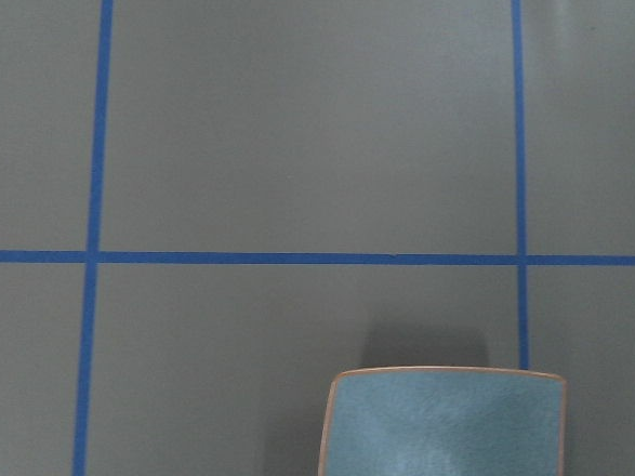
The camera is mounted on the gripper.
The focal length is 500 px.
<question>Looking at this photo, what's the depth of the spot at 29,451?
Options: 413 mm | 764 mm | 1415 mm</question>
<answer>413 mm</answer>
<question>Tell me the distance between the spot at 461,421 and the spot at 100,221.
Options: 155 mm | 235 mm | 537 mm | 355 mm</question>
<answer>355 mm</answer>
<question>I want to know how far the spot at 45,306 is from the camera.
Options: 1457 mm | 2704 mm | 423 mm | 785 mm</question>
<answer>423 mm</answer>
